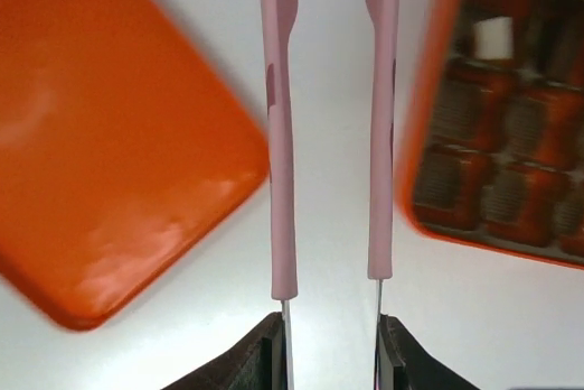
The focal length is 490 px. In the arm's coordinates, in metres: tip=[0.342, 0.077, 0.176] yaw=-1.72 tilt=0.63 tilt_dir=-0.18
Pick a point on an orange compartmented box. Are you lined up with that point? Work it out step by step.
Orange compartmented box: at (414, 167)
Spot straight below the gripper: (338, 230)
Gap right in the image ≈ 0.040 m
Gap up in the image ≈ 0.041 m
Image right, in the arm's axes = (cos(yaw), sin(yaw)) = (cos(-1.72), sin(-1.72)) = (-0.149, -0.989)
Image up, in the arm's axes = (-sin(yaw), cos(yaw)) = (0.989, -0.149)
Move = gap right * image right + gap up * image up = 0.040 * (-0.149, -0.989) + 0.041 * (0.989, -0.149) = (0.035, -0.046) m
Target = tip + move = (0.342, 0.077) + (0.035, -0.046) = (0.377, 0.031) m
Distance to move = sqrt(0.035^2 + (-0.046)^2) = 0.058 m
Lined up (within 0.02 m)? 0.058 >= 0.02, so no
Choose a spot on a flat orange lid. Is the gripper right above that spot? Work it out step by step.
Flat orange lid: at (59, 144)
Spot straight below the gripper: (338, 230)
Gap right in the image ≈ -0.167 m
Gap up in the image ≈ 0.055 m
Image right, in the arm's axes = (cos(yaw), sin(yaw)) = (cos(-1.72), sin(-1.72)) = (-0.149, -0.989)
Image up, in the arm's axes = (-sin(yaw), cos(yaw)) = (0.989, -0.149)
Move = gap right * image right + gap up * image up = -0.167 * (-0.149, -0.989) + 0.055 * (0.989, -0.149) = (0.079, 0.157) m
Target = tip + move = (0.342, 0.077) + (0.079, 0.157) = (0.421, 0.234) m
Distance to move = sqrt(0.079^2 + 0.157^2) = 0.176 m
Lined up (within 0.02 m)? 0.176 >= 0.02, so no
